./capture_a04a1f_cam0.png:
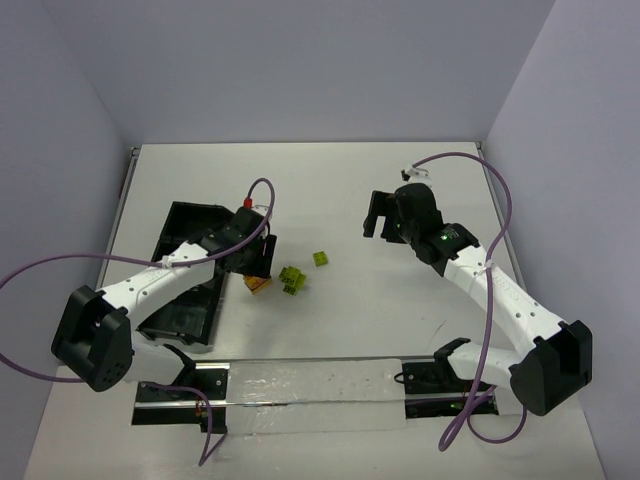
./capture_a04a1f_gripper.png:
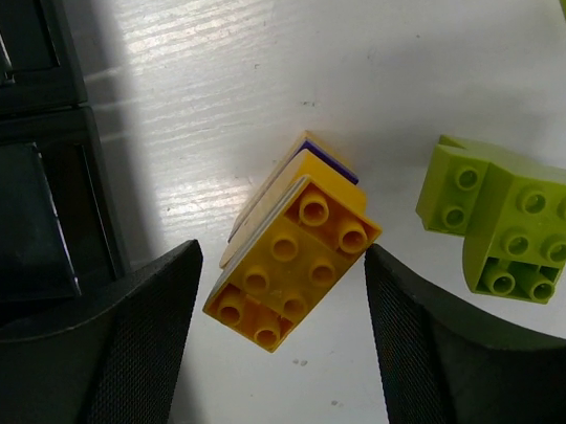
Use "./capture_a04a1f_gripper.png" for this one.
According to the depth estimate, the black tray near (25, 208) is 9.0 in from the camera.
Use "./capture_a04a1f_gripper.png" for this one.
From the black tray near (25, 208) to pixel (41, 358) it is 7.8 in.
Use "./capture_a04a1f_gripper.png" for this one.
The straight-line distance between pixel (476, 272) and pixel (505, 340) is 3.6 in.
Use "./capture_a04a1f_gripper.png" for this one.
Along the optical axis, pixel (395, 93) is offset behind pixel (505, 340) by 5.3 in.
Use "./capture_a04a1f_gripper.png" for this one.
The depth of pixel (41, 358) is 2.5 in.
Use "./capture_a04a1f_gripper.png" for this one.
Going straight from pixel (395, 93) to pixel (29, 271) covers 9.0 in.
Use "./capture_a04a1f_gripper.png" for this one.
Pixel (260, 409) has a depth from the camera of 11.0 in.
